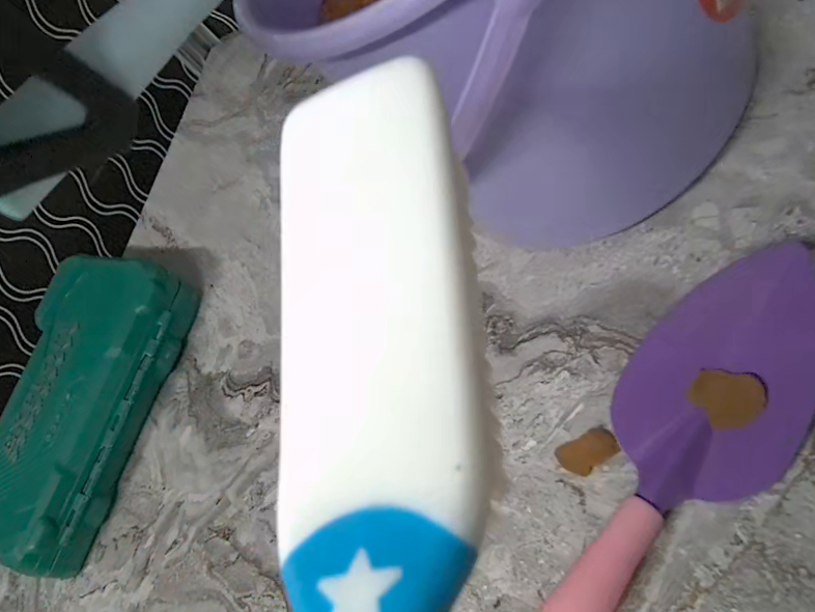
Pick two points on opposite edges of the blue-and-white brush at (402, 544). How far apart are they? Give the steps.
Actual span ≈ 3.0 cm
Edges: (277, 541), (477, 547)
Span in the image = √((477 − 277)² + (547 − 541)²) = 200 px
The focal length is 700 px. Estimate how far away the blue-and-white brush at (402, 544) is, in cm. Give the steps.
Distance = focal length × actual span / span in the image = 700 × 3.0 / 200 = 10.5 cm
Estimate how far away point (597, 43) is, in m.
0.254
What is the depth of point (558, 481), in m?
0.324
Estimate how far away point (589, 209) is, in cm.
33.0
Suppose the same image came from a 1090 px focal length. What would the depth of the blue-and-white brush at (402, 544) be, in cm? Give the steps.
Distance = focal length × actual span / span in the image = 1090 × 3.0 / 200 = 16.4 cm
